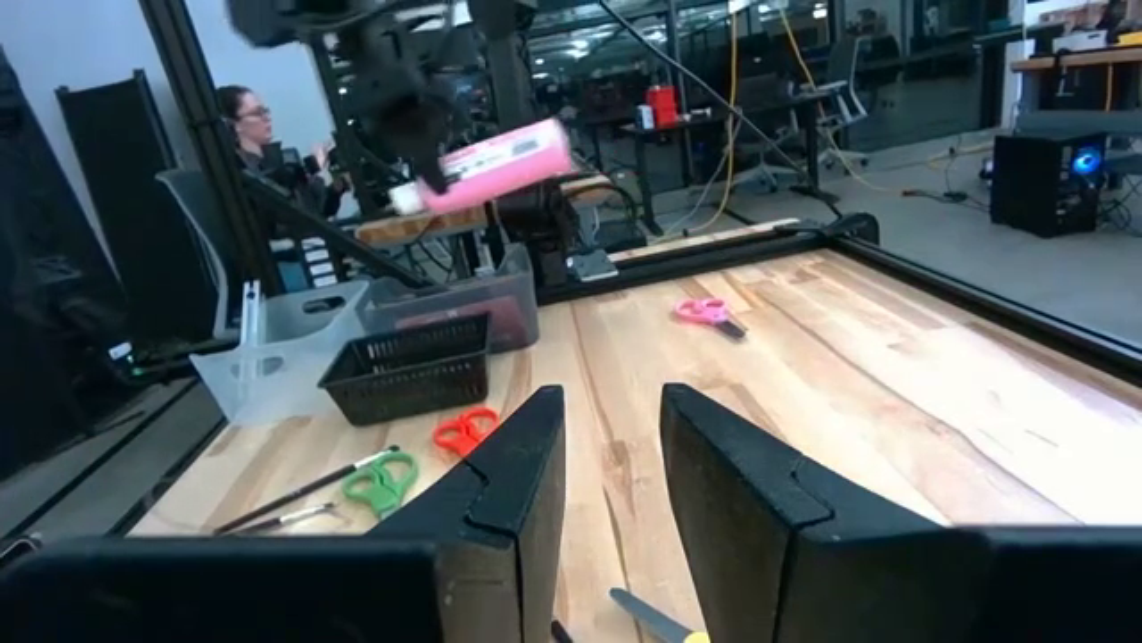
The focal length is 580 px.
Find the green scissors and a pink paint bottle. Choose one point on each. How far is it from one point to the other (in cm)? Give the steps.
Green scissors: at (375, 488), depth ≈ 42.6 cm
Pink paint bottle: at (509, 161), depth ≈ 53.2 cm
Offset in the image plane ≈ 28.4 cm
Depth offset = 53.2 − 42.6 = 10.6 cm
Straight-line distance = √(offset in the image plane² + depth offset²) = √(28.4² + 10.6²) = 30.3 cm
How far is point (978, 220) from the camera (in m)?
3.138
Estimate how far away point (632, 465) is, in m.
0.406
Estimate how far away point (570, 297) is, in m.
0.765
